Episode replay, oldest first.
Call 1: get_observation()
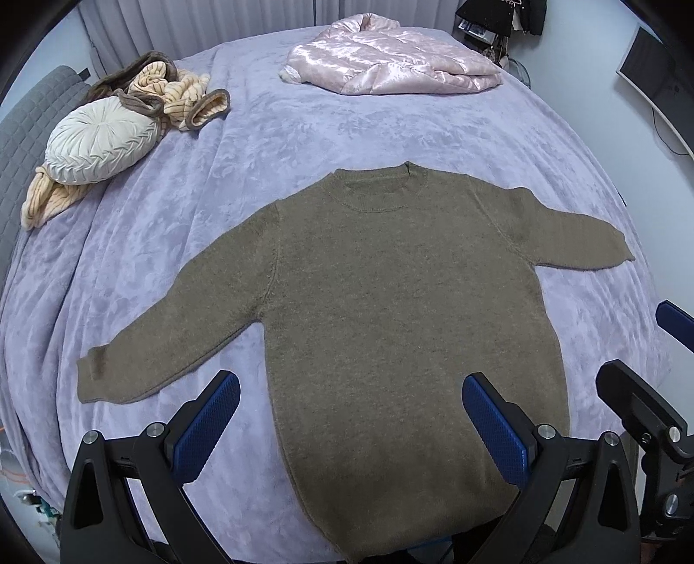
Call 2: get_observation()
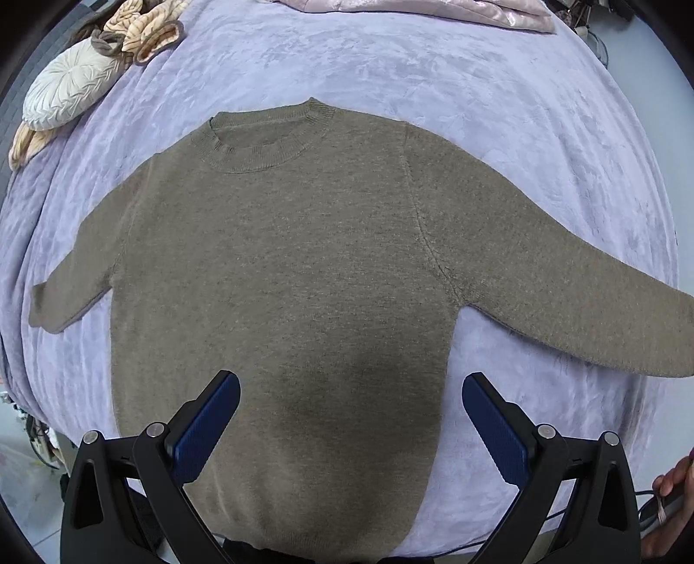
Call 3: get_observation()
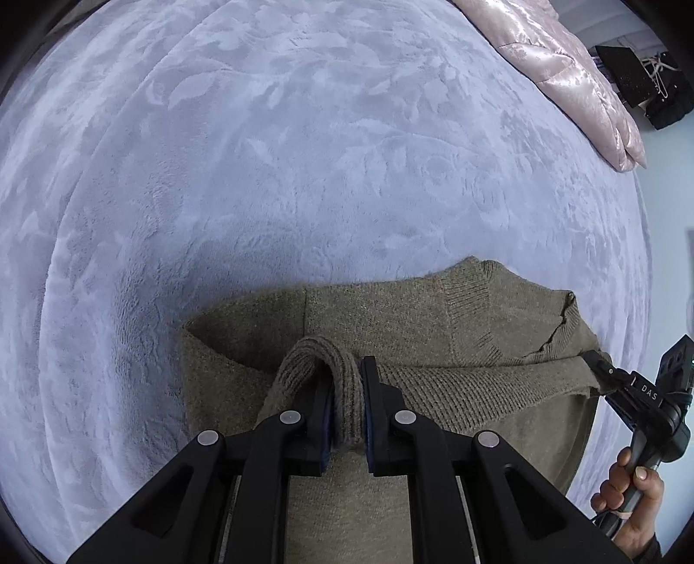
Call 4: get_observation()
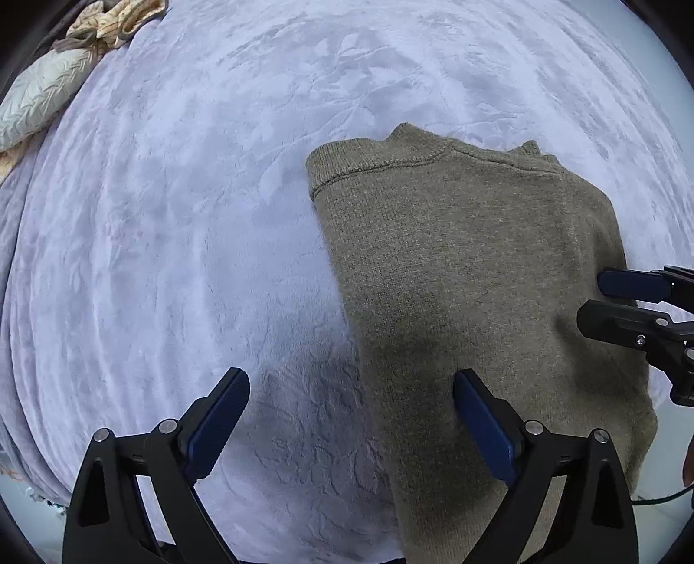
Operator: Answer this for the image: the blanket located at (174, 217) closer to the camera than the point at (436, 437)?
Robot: nope
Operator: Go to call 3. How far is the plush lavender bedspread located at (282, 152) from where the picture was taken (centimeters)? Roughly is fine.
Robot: 12 cm
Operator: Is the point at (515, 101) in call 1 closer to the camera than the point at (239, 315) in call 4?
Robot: nope
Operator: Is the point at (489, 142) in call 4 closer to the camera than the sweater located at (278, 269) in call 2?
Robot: yep
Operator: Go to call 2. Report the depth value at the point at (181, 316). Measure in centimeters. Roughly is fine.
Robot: 24 cm
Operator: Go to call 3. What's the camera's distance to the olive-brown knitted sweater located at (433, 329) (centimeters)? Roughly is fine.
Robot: 14 cm
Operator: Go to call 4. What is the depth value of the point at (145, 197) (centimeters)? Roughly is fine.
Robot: 17 cm
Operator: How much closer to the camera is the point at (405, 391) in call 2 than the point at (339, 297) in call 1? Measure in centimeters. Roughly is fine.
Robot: 11 cm
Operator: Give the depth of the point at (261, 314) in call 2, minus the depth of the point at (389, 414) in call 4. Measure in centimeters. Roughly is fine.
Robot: 11 cm
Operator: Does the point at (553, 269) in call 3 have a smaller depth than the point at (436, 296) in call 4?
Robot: nope
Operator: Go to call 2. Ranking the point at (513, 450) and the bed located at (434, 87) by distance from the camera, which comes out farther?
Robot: the bed located at (434, 87)
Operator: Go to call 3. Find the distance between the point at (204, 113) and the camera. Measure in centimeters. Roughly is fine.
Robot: 11 cm
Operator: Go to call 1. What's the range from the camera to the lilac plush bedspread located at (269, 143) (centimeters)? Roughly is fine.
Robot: 44 cm
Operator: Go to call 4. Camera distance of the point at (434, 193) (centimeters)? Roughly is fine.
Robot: 14 cm
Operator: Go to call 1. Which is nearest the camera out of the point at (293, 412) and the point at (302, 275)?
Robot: the point at (293, 412)
